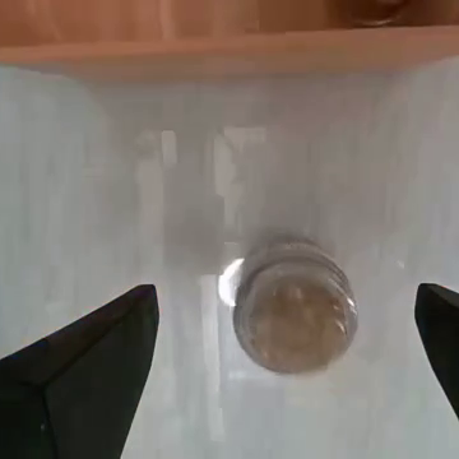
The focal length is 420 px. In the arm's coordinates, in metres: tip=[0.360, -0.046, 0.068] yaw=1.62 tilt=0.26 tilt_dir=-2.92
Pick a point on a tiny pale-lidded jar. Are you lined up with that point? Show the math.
Tiny pale-lidded jar: at (292, 306)
Where the gripper would land: (285, 257)
Offset right in the image ≈ 0.002 m
Offset up in the image ≈ -0.013 m
Image right, in the arm's axes = (cos(yaw), sin(yaw)) = (cos(1.62), sin(1.62)) = (-0.049, 0.999)
Image up, in the arm's axes = (-sin(yaw), cos(yaw)) = (-0.999, -0.049)
Move = offset right × image right + offset up × image up = 0.002 × (-0.049, 0.999) + (-0.013) × (-0.999, -0.049) = (0.013, 0.003) m
Target = tip + move = (0.360, -0.046) + (0.013, 0.003) = (0.373, -0.043) m
Distance to move = √(0.013² + 0.003²) = 0.013 m
Lined up (within 0.02 m)? 0.013 < 0.02, so yes
